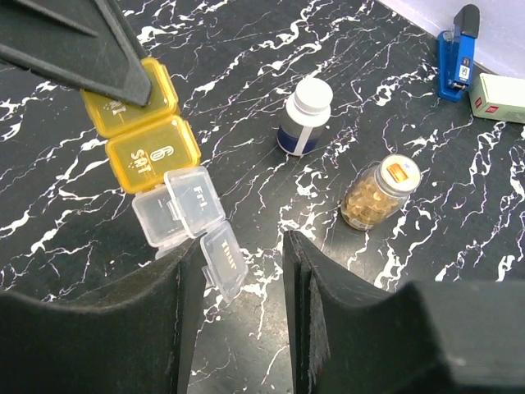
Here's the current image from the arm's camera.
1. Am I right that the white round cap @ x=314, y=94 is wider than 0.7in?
yes
